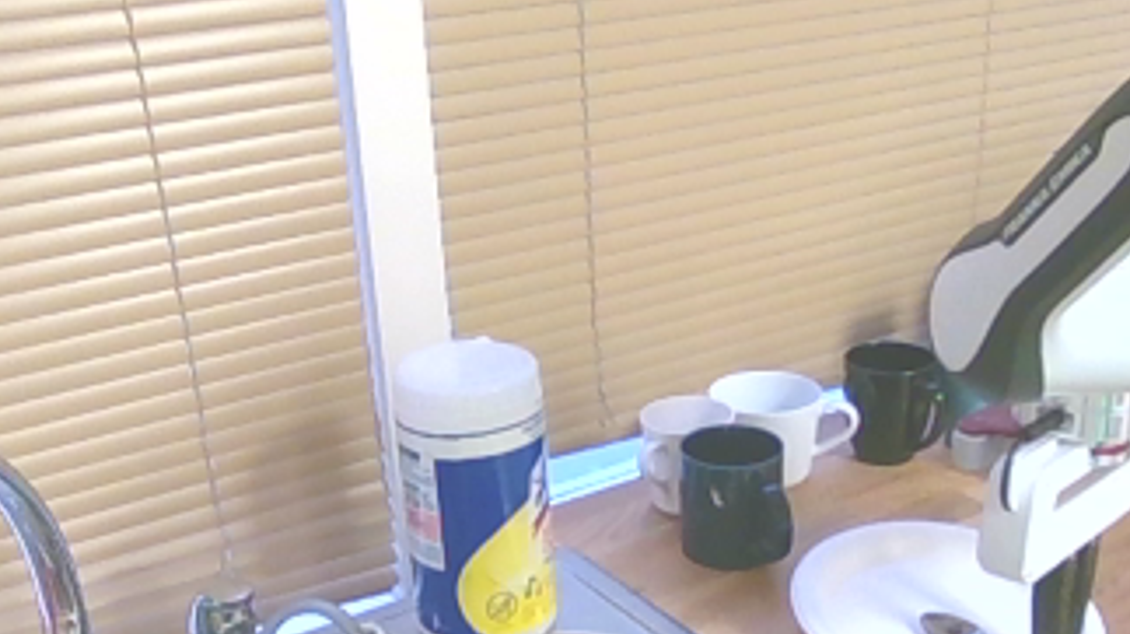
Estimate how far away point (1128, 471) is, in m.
0.913
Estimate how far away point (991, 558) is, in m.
0.840
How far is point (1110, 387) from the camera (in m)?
0.745
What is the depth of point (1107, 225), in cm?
62.7
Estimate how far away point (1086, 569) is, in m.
0.917
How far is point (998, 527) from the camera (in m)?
0.833
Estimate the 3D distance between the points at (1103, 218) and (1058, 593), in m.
0.346
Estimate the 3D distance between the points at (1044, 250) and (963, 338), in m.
0.079
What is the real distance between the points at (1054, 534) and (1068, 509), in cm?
2.0
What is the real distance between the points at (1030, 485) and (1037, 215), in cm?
20.3
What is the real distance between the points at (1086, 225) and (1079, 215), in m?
0.009
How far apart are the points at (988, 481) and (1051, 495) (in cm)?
3.8
